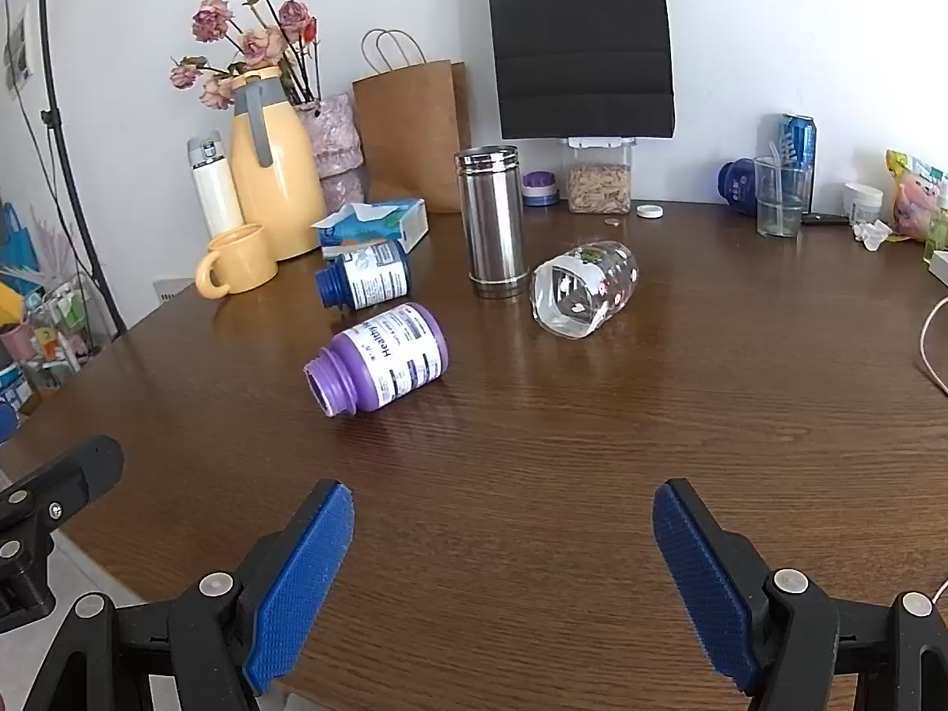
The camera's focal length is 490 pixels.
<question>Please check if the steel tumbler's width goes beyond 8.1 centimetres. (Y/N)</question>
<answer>N</answer>
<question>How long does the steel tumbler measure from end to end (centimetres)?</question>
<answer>15.4 centimetres</answer>
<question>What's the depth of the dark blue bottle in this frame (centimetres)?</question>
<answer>48.0 centimetres</answer>
